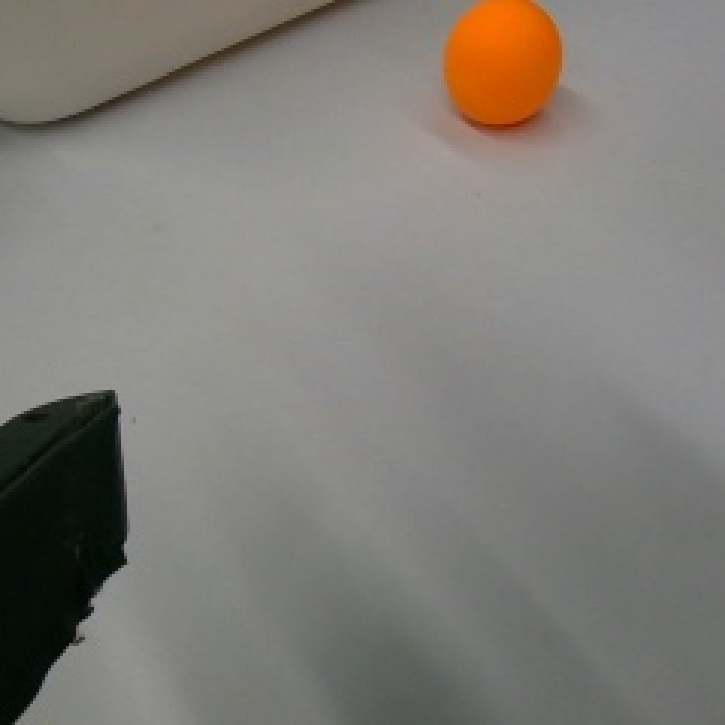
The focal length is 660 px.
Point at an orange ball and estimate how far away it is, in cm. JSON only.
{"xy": [502, 61], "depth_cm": 21.2}
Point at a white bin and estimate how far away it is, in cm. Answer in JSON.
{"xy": [86, 46], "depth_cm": 23.2}
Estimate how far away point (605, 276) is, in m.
0.19
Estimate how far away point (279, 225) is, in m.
0.21
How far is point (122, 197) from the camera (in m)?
0.23
